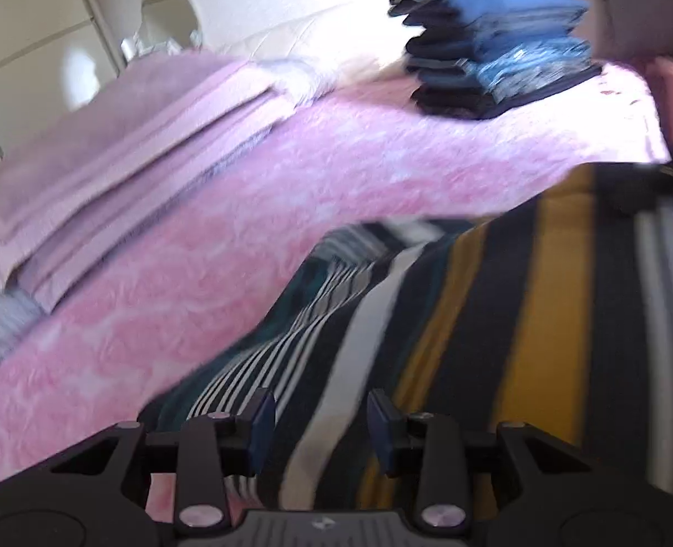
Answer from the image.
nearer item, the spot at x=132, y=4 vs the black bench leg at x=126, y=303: black bench leg not found
shallower of the pink floral bedspread at x=387, y=176 and the spot at x=450, y=94: the pink floral bedspread at x=387, y=176
